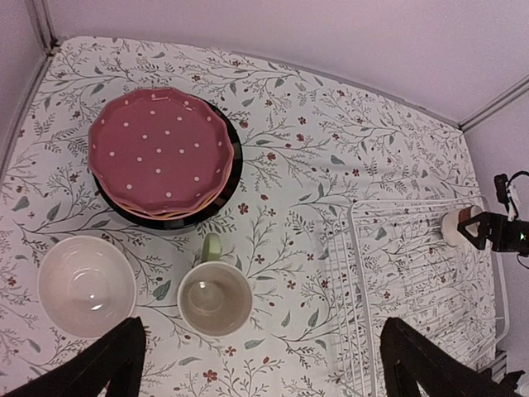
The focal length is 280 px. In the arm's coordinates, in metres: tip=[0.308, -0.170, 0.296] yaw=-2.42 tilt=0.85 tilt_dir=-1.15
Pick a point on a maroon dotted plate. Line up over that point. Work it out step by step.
Maroon dotted plate: at (160, 150)
Where the gripper would land: (198, 307)
Error right in the picture ≈ -0.062 m
Error up in the picture ≈ 0.194 m
Picture right, in the arm's axes = (cos(yaw), sin(yaw)) = (cos(-2.42), sin(-2.42)) = (-0.751, -0.661)
Picture up, in the arm's axes = (-sin(yaw), cos(yaw)) = (0.661, -0.751)
Move = error right * picture right + error up * picture up = -0.062 * (-0.751, -0.661) + 0.194 * (0.661, -0.751) = (0.175, -0.105) m
Target = tip + move = (0.308, -0.170) + (0.175, -0.105) = (0.483, -0.275) m
Length of the move = sqrt(0.175^2 + (-0.105)^2) = 0.204 m
Already lined up (within 0.02 m)? 0.204 >= 0.02, so no
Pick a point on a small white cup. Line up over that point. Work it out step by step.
Small white cup: at (216, 297)
Where the gripper would land: (198, 307)
Error right in the picture ≈ 0.021 m
Error up in the picture ≈ 0.012 m
Picture right, in the arm's axes = (cos(yaw), sin(yaw)) = (cos(-2.42), sin(-2.42)) = (-0.751, -0.661)
Picture up, in the arm's axes = (-sin(yaw), cos(yaw)) = (0.661, -0.751)
Move = error right * picture right + error up * picture up = 0.021 * (-0.751, -0.661) + 0.012 * (0.661, -0.751) = (-0.008, -0.023) m
Target = tip + move = (0.308, -0.170) + (-0.008, -0.023) = (0.300, -0.193) m
Length of the move = sqrt((-0.008)^2 + (-0.023)^2) = 0.024 m
Already lined up (within 0.02 m)? 0.024 >= 0.02, so no
